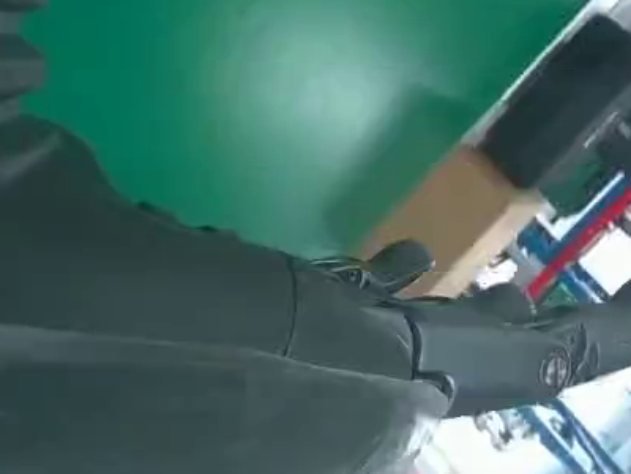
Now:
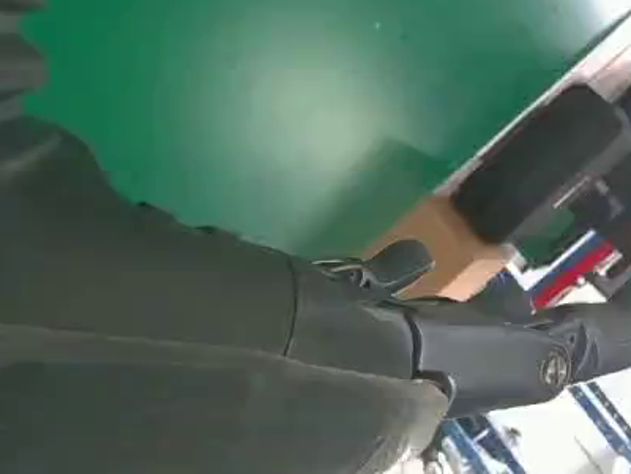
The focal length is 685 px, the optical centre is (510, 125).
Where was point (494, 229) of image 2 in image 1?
[524, 176]
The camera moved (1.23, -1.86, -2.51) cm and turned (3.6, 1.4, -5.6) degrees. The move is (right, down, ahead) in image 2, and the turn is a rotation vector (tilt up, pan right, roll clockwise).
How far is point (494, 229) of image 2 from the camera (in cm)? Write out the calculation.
Match in image 1: (524, 176)
Lens distortion: small
Corrected for the turn = (524, 176) rotated by (-3.6, -1.4, 5.6) degrees = (500, 220)
Parallax in y = 220 − 229 = -9 px, too small to triangulate
Depth by eye ≈ 92.1 cm
